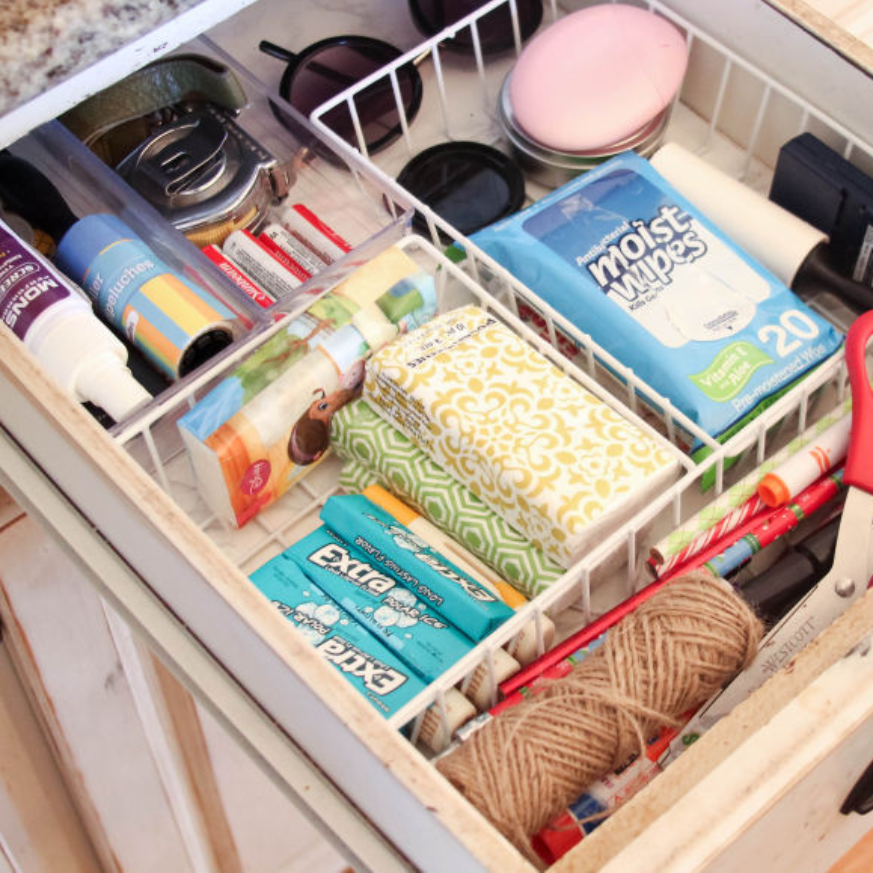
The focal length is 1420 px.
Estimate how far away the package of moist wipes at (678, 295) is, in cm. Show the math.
Endpoints: (550, 193), (777, 391)
True span: about 15.3 cm
Span in the image = sqrt((777 - 550)^2 + (391 - 193)^2) = 301 px
Depth = focal length * true span / span in the image = 1420 * 15.3 / 301 = 72.2 cm
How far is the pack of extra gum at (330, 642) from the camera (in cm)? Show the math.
Endpoints: (264, 564), (408, 704)
True span: about 8.7 cm
Span in the image = sqrt((408 - 264)^2 + (704 - 564)^2) = 201 px
Depth = focal length * true span / span in the image = 1420 * 8.7 / 201 = 61.5 cm
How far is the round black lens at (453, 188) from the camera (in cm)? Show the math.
Endpoints: (426, 148), (511, 215)
True span: about 6.1 cm
Span in the image = sqrt((511 - 426)^2 + (215 - 148)^2) = 108 px
Depth = focal length * true span / span in the image = 1420 * 6.1 / 108 = 80.2 cm
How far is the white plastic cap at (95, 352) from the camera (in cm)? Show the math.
Endpoints: (44, 312), (131, 414)
True span: about 6.0 cm
Span in the image = sqrt((131 - 44)^2 + (414 - 312)^2) = 134 px
Depth = focal length * true span / span in the image = 1420 * 6.0 / 134 = 63.6 cm
